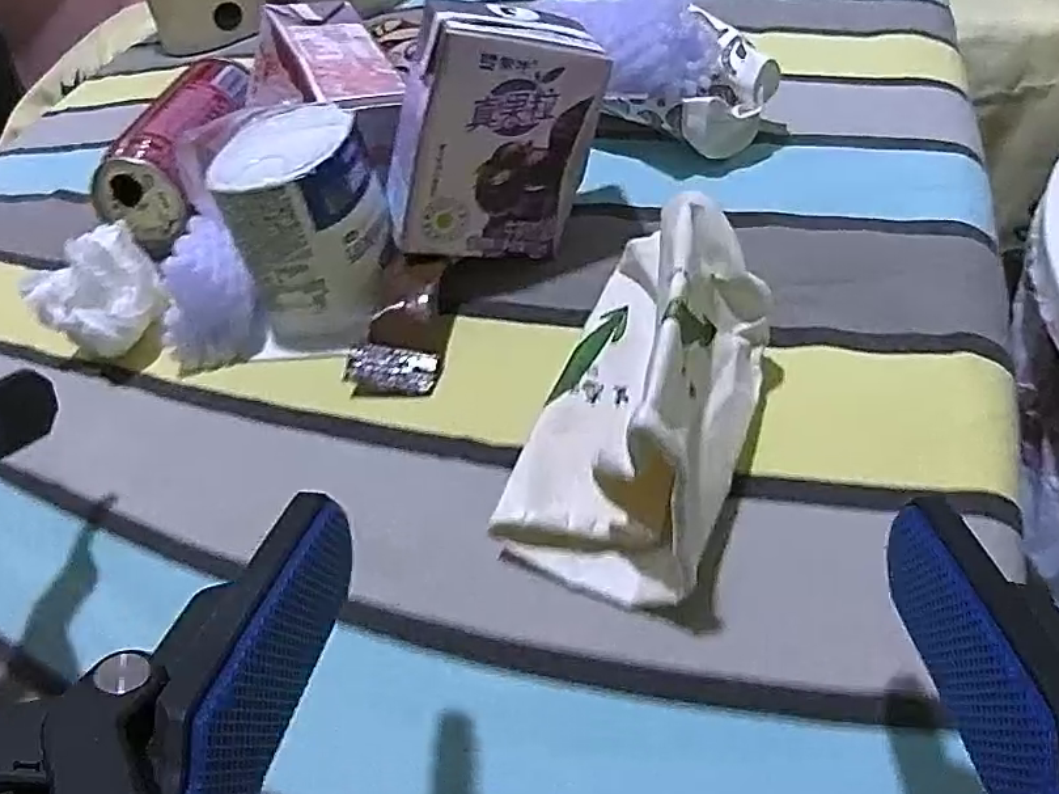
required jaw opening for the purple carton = 5.6 centimeters
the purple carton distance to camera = 22.6 centimeters
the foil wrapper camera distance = 22.2 centimeters
